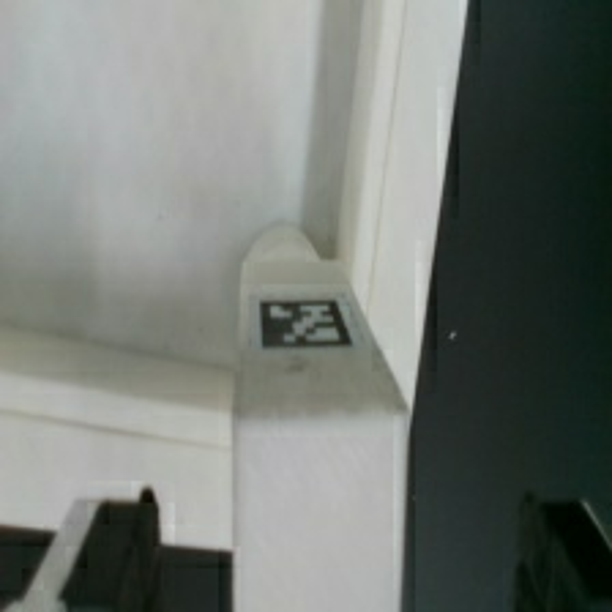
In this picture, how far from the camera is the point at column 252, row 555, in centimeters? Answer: About 7.5 cm
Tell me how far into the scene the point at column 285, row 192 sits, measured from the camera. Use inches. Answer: About 6.5 in
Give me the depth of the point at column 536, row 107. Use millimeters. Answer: About 182 mm
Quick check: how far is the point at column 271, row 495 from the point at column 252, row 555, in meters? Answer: About 0.007 m
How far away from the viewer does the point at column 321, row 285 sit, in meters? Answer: About 0.119 m
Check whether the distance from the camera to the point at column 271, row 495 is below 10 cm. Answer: Yes
